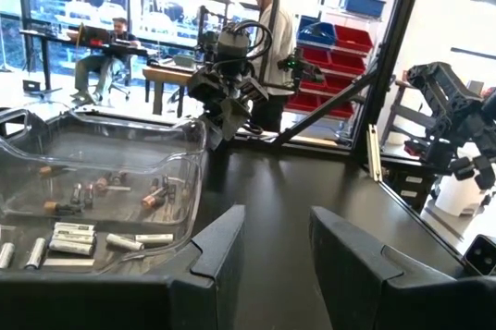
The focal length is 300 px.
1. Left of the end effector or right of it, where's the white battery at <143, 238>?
Left.
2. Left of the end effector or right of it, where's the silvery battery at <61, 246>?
Left.
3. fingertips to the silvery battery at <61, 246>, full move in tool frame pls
Left 0.188 m, then down 0.107 m, then forward 0.140 m.
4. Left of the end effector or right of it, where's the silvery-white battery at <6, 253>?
Left.
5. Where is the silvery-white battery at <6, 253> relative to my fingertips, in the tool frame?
Left 0.223 m, then down 0.101 m, then forward 0.120 m.
